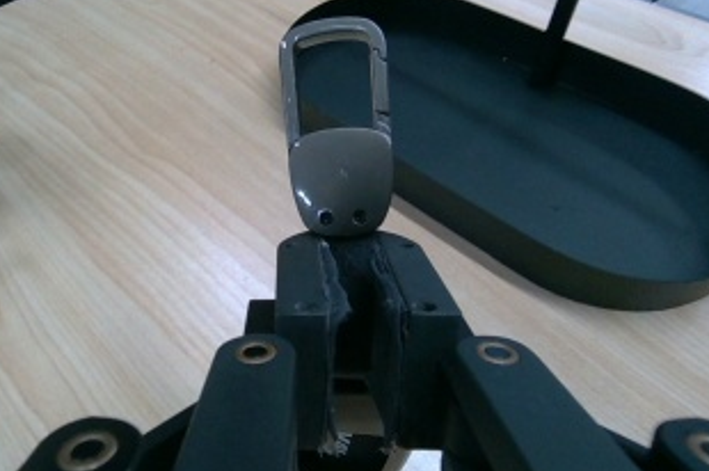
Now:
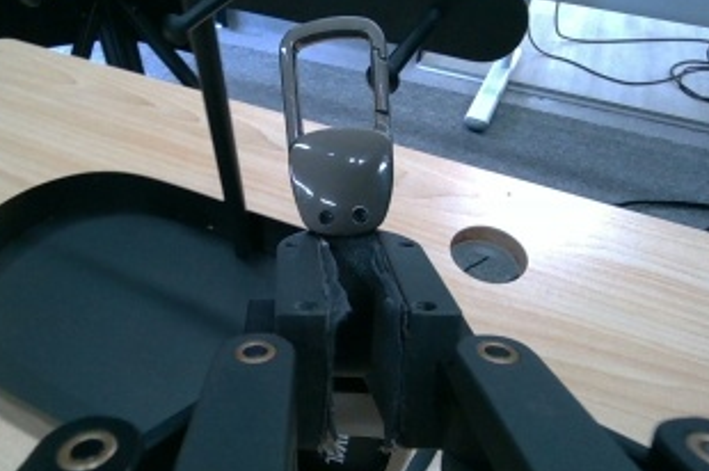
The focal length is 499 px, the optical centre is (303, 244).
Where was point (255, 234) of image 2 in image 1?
[551, 68]
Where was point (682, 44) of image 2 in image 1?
out of view
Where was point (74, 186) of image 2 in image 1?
out of view
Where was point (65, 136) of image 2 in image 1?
out of view
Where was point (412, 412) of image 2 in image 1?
on the gripper
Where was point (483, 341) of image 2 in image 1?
on the gripper
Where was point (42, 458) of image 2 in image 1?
on the gripper
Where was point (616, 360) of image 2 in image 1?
out of view
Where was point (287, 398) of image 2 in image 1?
on the gripper
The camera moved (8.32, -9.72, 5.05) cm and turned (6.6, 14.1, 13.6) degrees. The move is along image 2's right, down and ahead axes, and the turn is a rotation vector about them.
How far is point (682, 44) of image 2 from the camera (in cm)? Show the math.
Same point in image 1: out of view, so can't triangulate
Depth by eye ~ 179.4 cm
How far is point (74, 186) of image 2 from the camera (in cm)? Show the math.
Same point in image 1: out of view, so can't triangulate
Depth by eye ~ 33.4 cm
